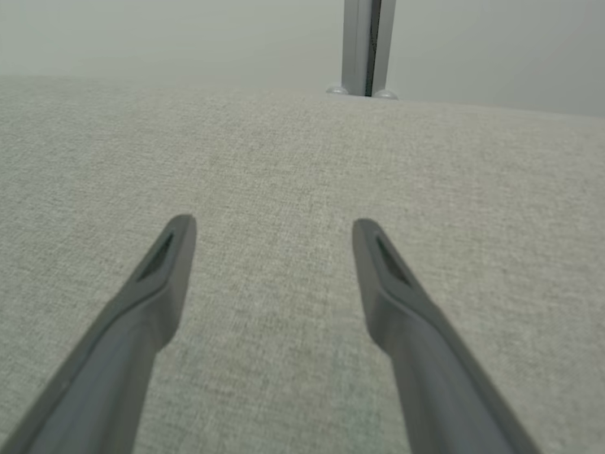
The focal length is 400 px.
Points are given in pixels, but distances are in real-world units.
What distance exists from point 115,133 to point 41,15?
0.61m

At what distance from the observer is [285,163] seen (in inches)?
8.51

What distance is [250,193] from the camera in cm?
19.6

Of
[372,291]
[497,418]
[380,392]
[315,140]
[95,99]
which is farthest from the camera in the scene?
[95,99]

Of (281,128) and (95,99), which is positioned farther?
(95,99)

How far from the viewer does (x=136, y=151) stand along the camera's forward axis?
22.9 cm

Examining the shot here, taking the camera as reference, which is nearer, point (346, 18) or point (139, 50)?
point (346, 18)

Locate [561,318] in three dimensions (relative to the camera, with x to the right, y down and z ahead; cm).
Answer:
(8.8, 3.1, 14.2)

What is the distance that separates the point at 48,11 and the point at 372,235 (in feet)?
2.62

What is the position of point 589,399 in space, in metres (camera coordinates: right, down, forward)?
(0.083, 0.050, 0.121)

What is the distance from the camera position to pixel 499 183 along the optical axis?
203 mm

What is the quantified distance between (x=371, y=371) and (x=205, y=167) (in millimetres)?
139

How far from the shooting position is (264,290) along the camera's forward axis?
15.0cm

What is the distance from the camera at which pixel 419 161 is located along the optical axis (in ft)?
0.72

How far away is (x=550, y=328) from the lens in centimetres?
13.9

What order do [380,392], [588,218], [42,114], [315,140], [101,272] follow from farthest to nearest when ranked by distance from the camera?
[42,114] → [315,140] → [588,218] → [101,272] → [380,392]

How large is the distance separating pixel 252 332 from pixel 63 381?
0.08 meters

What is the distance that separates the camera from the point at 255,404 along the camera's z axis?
0.12m

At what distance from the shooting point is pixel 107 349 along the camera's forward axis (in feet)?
0.22

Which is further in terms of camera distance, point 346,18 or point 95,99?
point 346,18

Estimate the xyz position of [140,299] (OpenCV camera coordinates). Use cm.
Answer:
(-3.2, 1.4, 7.7)

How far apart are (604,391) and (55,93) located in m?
0.39

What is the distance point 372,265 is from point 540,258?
107 millimetres
